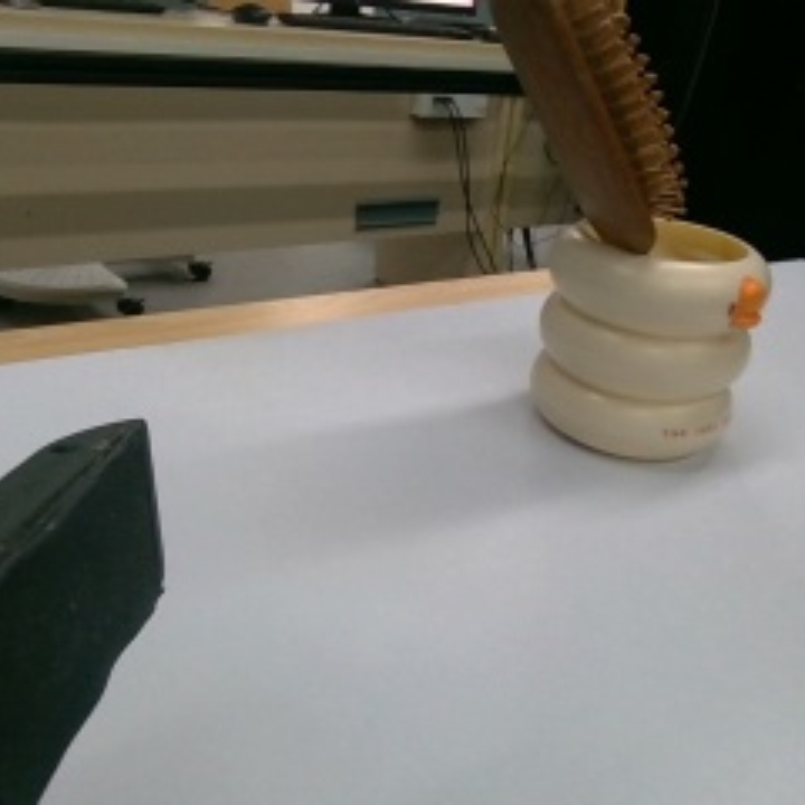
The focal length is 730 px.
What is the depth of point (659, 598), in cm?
27.3
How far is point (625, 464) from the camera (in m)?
0.35
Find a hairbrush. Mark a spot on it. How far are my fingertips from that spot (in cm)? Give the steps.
Where the fingertips would meet: pixel (483, 450), depth ≈ 11.4 cm
Hairbrush: pixel (568, 41), depth ≈ 26.1 cm
Ahead = object depth - fingertip depth = 26.1 - 11.4 = 14.7 cm
Right of the fingertips ≈ 4.4 cm
Down from the fingertips ≈ -13.8 cm
Straight-line distance = √(ahead² + right² + down²) = √(14.7² + 4.4² + (-13.8)²) = 20.6 cm
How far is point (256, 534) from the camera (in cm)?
28.5
